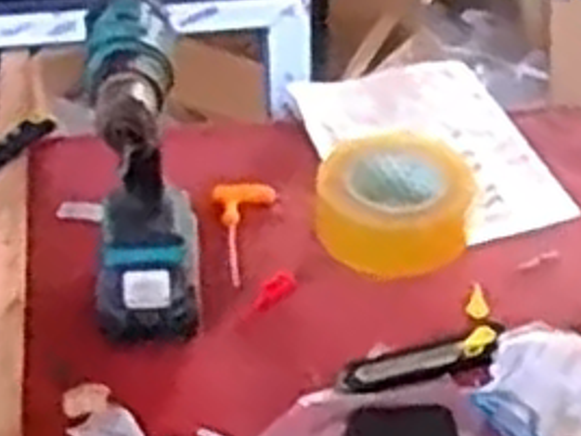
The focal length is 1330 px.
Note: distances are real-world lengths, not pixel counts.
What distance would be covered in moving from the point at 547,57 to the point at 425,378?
1.788m

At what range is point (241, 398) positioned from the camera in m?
1.014

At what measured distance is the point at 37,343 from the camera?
1.012 meters

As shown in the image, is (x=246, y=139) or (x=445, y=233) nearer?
(x=445, y=233)

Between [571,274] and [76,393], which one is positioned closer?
[76,393]

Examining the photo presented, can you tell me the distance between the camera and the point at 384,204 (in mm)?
1096

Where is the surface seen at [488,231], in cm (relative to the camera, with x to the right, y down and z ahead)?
(16.7, 1.1, 111.7)

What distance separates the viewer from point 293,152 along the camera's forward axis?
1.299 metres

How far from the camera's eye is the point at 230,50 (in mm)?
1537

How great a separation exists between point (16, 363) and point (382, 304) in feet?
0.956

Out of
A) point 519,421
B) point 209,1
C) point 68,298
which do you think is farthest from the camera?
point 209,1

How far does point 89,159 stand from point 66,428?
0.313m

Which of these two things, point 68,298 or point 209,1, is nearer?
point 68,298

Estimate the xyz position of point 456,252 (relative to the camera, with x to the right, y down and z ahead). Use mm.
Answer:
(136, 28, 1087)

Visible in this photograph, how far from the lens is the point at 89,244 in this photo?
1105mm

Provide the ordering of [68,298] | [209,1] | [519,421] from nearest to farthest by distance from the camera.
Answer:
[519,421], [68,298], [209,1]

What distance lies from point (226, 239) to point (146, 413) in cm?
18.6

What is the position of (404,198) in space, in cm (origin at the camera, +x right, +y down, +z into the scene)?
(9.4, -1.6, 110.4)

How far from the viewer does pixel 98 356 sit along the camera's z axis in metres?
1.018

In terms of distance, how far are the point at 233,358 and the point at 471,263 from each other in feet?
0.698

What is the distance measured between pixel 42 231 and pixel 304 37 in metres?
0.376

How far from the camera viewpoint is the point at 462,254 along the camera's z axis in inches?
42.91

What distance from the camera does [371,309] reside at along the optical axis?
1.065 m
